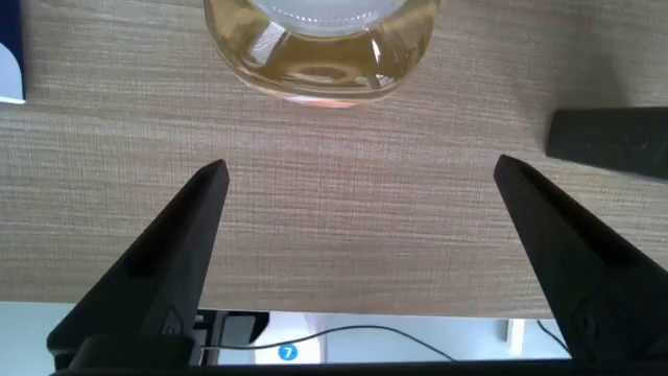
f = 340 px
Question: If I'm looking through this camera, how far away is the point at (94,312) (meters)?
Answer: I'd estimate 0.069 m.

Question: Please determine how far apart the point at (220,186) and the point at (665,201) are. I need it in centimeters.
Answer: About 31.9 cm apart.

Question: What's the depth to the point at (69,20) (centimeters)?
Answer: Close to 20.9 cm.

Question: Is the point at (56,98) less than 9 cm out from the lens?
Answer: no

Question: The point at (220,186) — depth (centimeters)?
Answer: The camera is 11.9 cm from the point at (220,186).

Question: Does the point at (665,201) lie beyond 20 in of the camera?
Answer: no

